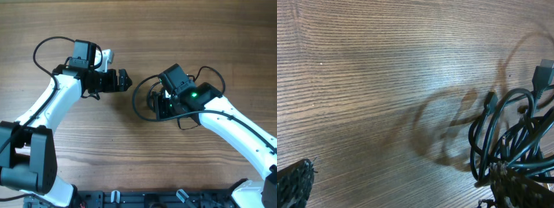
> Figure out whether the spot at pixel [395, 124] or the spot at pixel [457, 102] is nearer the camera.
The spot at pixel [395, 124]
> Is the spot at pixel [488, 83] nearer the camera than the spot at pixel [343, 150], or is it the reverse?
The spot at pixel [343, 150]
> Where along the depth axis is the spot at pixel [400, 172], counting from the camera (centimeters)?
19.3 cm
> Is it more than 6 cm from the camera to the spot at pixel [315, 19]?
Yes
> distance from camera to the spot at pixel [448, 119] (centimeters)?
22.0 cm
